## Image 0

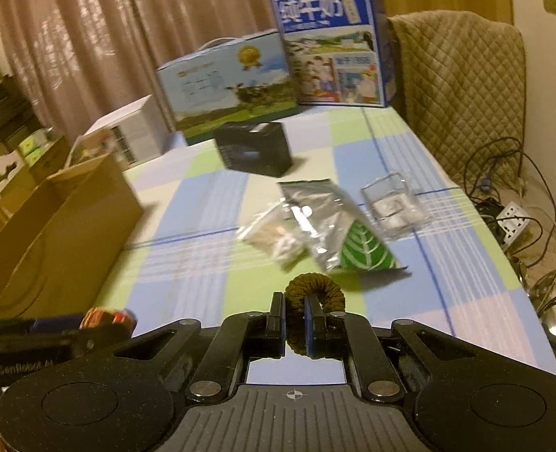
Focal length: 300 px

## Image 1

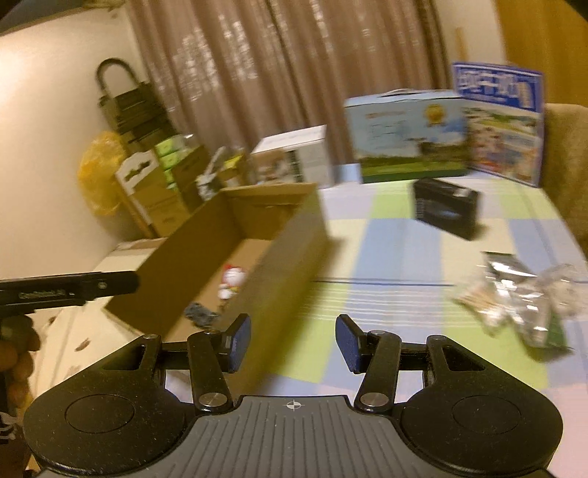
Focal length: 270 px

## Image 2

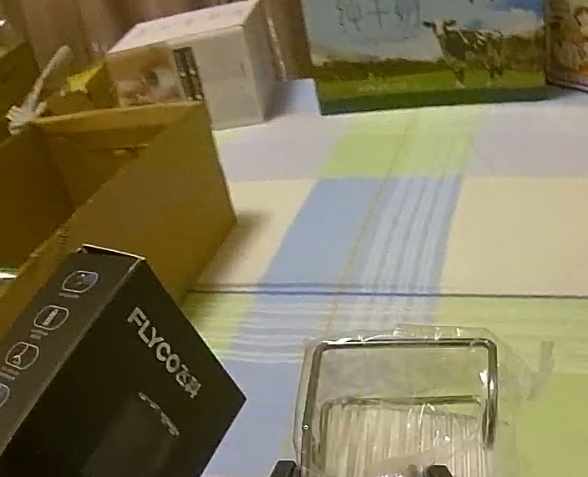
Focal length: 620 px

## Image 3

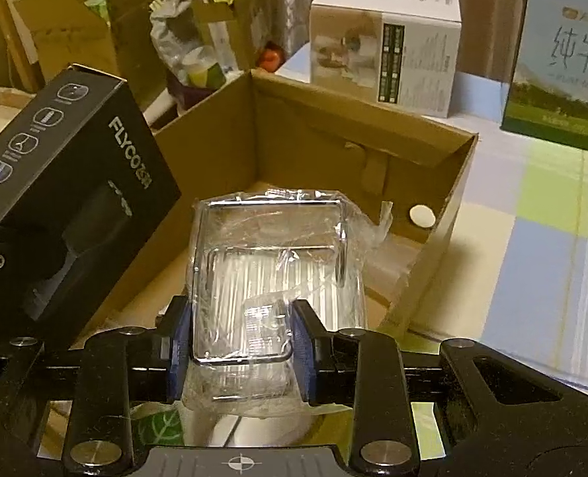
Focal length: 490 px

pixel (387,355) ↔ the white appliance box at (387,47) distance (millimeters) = 515
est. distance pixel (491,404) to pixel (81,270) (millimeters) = 164
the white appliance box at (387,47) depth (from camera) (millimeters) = 535
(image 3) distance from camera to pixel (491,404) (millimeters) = 70
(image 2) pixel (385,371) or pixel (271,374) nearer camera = pixel (385,371)
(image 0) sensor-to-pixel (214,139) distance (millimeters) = 503
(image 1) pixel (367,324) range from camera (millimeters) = 353
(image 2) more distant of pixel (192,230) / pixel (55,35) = pixel (55,35)
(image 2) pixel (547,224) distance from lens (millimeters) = 490
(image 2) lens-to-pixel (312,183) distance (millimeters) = 618
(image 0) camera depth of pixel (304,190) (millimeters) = 372
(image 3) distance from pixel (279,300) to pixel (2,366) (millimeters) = 82
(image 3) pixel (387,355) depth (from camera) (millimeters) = 90
